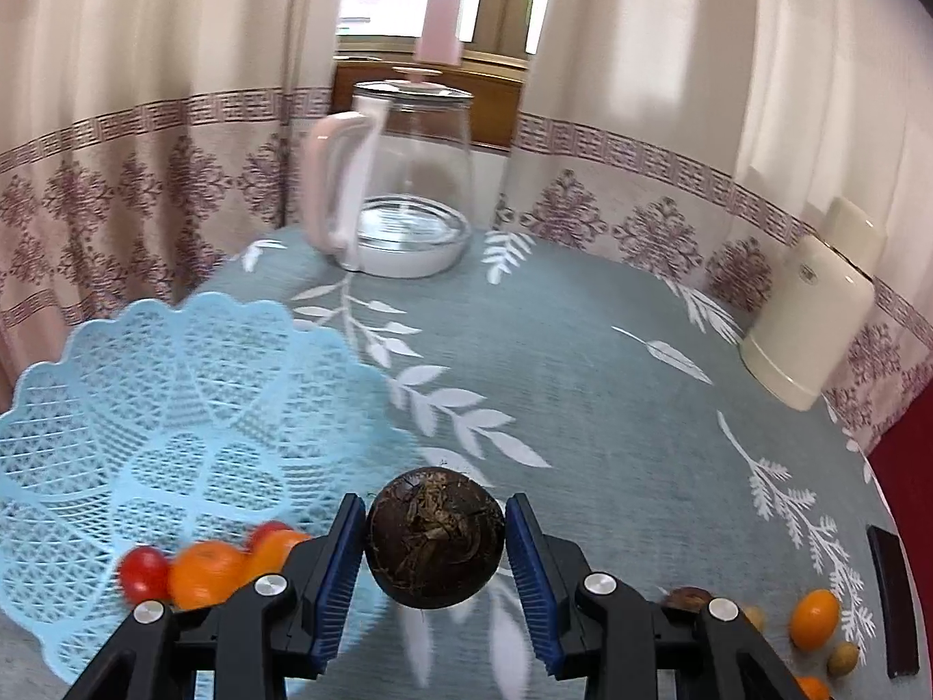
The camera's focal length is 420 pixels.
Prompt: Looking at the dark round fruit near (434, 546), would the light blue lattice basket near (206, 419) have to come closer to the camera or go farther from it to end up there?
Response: closer

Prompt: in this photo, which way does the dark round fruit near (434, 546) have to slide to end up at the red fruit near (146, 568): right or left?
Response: left

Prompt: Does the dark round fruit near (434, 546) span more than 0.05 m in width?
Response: no

